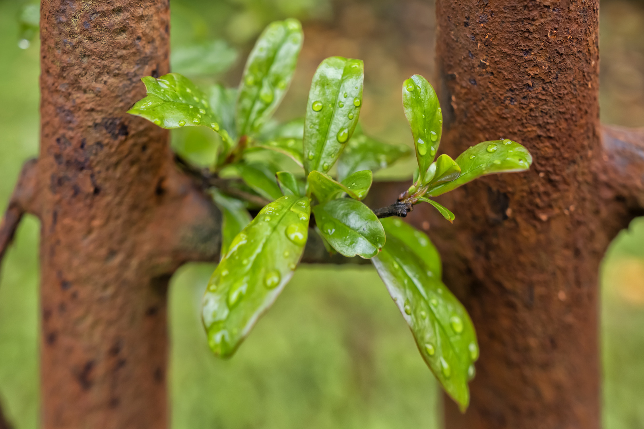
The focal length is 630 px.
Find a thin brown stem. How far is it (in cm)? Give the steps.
Pixel: (220, 182)
Edges: (174, 161), (268, 203)
Apparent span = √((268 − 174)² + (203 − 161)²) = 103 px
Actual span ≈ 2.5 cm
Depth = focal length × actual span / apparent span = 630 × 2.5 / 103 = 15.3 cm
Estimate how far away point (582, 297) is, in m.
0.146
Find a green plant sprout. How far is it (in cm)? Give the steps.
Pixel: (325, 196)
Edges: (171, 74), (476, 344)
Apparent span = √((476 − 171)² + (344 − 74)²) = 407 px
Actual span ≈ 7.7 cm
Depth = focal length × actual span / apparent span = 630 × 7.7 / 407 = 11.9 cm
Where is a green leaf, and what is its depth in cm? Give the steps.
Pixel: (428, 307)
Edges: (388, 218), (467, 406)
Apparent span = √((467 − 388)² + (406 − 218)²) = 204 px
Actual span ≈ 3.9 cm
Depth = focal length × actual span / apparent span = 630 × 3.9 / 204 = 12.0 cm
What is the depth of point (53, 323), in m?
0.149
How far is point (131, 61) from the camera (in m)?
0.127
